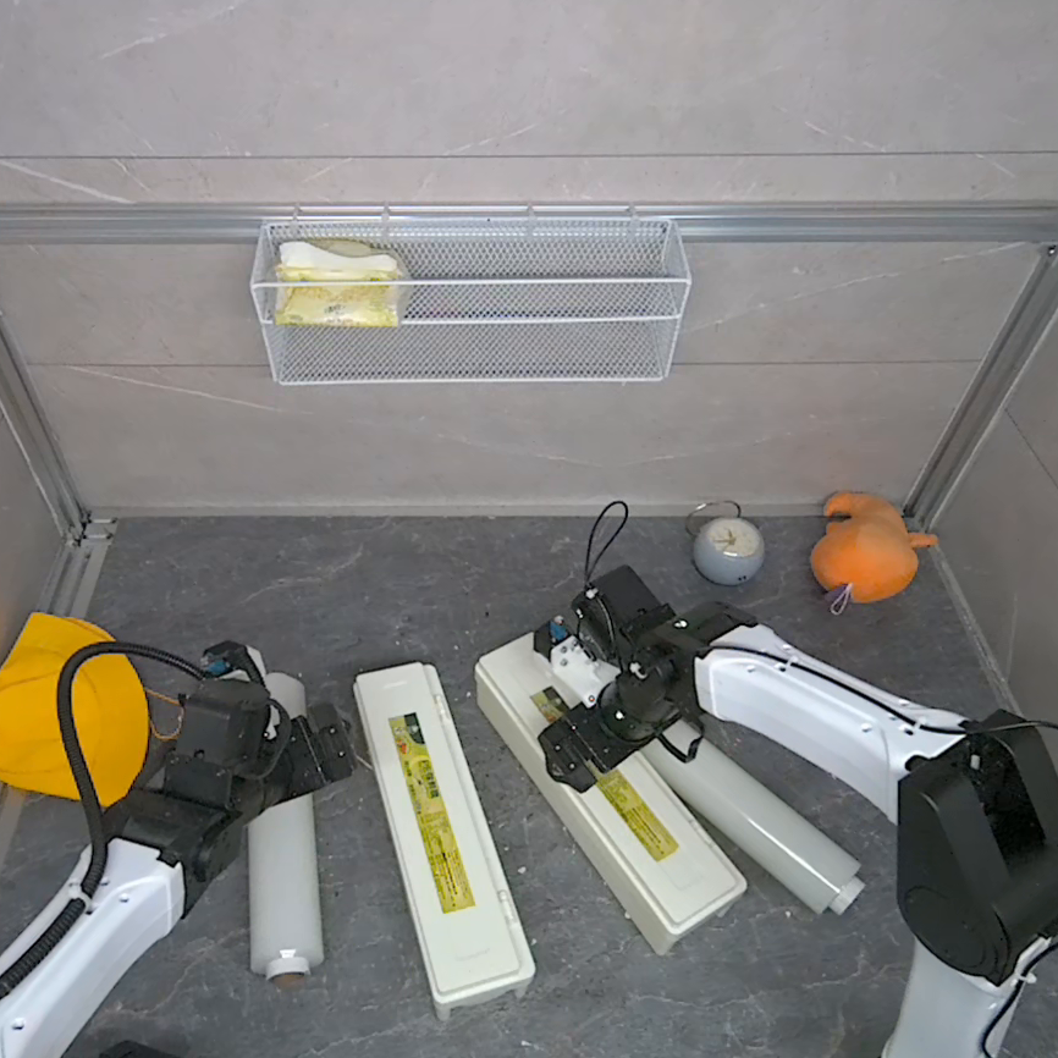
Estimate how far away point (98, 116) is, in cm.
86.3
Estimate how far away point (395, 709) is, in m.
0.93
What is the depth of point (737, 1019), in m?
0.82
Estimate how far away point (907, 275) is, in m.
1.00
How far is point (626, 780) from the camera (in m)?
0.88
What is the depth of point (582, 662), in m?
0.84
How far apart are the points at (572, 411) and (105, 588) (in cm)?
65.5
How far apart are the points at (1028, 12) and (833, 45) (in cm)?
17.1
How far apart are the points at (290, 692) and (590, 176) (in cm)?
63.5
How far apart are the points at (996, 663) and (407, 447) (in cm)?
80.1
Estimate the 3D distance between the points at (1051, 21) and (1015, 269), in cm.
25.8
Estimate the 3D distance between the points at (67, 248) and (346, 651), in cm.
54.6
